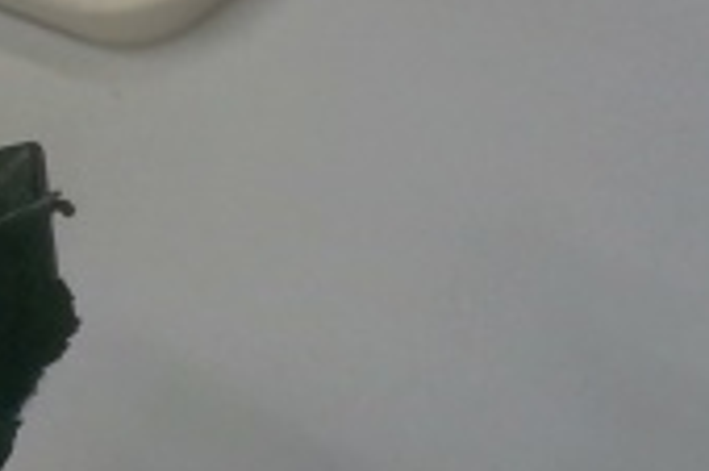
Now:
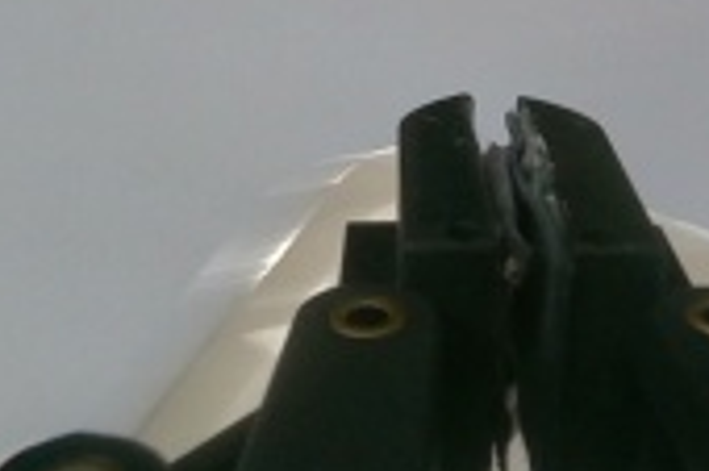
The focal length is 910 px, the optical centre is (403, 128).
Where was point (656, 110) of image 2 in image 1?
out of view
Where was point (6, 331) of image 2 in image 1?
out of view
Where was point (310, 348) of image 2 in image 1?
on the gripper
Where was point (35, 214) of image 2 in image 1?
out of view
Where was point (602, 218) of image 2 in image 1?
on the gripper
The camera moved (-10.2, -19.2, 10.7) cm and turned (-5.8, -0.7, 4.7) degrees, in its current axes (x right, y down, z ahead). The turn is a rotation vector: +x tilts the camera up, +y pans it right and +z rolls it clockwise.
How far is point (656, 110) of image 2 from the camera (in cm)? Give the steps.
Match in image 1: out of view, so can't triangulate
Depth by eye ~ 30.3 cm
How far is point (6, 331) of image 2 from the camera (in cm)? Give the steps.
Match in image 1: out of view, so can't triangulate
Depth by eye ~ 26.9 cm
